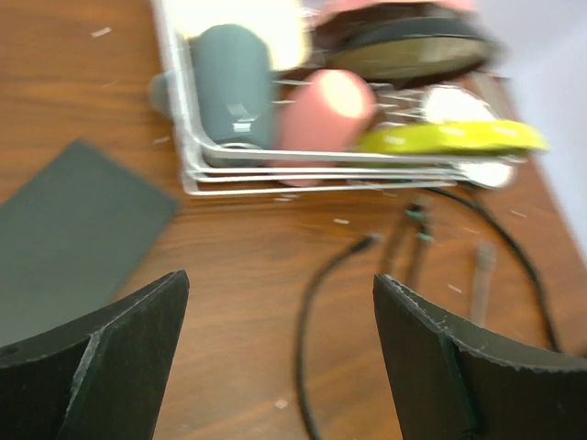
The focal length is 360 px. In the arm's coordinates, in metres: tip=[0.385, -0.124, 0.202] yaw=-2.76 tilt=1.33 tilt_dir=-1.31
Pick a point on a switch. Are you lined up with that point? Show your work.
Switch: at (73, 230)
Spot straight below the gripper: (193, 342)
Gap right in the picture ≈ -0.103 m
Gap up in the picture ≈ 0.070 m
Picture right, in the arm's axes = (cos(yaw), sin(yaw)) = (cos(-2.76), sin(-2.76)) = (-0.928, -0.372)
Picture up, in the arm's axes = (-sin(yaw), cos(yaw)) = (0.372, -0.928)
Move = gap right * picture right + gap up * picture up = -0.103 * (-0.928, -0.372) + 0.070 * (0.372, -0.928) = (0.122, -0.027) m
Target = tip + move = (0.385, -0.124) + (0.122, -0.027) = (0.507, -0.151) m
Length of the move = sqrt(0.122^2 + (-0.027)^2) = 0.125 m
Lined up (within 0.02 m)? 0.125 >= 0.02, so no
